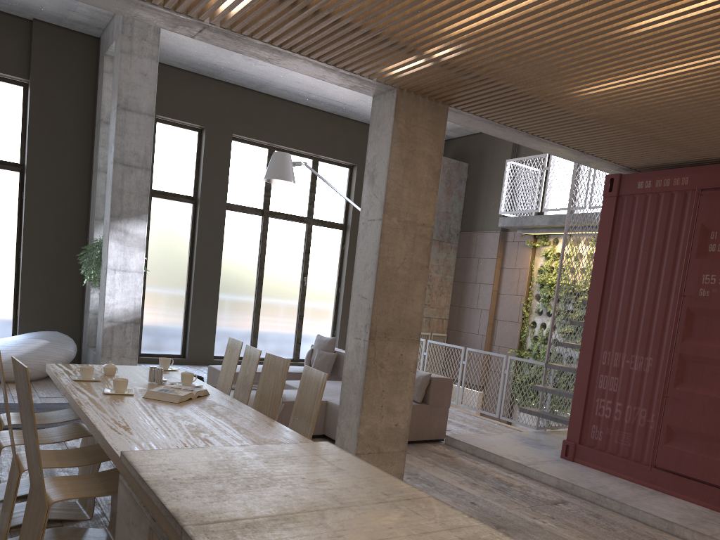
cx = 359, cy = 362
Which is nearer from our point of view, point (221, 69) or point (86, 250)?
point (86, 250)

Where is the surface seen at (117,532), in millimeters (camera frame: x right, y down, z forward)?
(-1027, 718, 2607)

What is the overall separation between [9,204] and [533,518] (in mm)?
8951

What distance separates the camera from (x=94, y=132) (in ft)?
31.6

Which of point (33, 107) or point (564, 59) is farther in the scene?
point (33, 107)

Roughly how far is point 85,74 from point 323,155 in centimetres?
447

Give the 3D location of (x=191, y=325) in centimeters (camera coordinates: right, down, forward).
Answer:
(-310, -68, 1135)

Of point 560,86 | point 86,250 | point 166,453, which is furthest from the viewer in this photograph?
point 86,250

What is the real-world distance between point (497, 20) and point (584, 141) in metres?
2.52

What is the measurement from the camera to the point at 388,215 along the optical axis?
4.84m

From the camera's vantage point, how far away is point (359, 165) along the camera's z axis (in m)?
12.7

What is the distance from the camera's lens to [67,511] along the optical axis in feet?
13.6

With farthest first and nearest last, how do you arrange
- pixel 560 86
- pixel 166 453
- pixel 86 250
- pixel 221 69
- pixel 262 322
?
1. pixel 262 322
2. pixel 221 69
3. pixel 86 250
4. pixel 560 86
5. pixel 166 453

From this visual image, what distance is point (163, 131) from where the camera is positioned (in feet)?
35.2

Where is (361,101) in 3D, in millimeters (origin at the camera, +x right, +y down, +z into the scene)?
(32, -4777, 11272)

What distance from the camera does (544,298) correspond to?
11.2 m

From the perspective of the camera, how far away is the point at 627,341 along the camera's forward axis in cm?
630

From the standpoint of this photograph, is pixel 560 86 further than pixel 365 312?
No

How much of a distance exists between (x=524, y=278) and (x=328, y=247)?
13.3ft

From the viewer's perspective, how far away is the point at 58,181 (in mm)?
9533

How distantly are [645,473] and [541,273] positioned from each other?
19.7ft

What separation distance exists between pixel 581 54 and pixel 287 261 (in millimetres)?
9083

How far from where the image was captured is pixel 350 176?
12856 millimetres
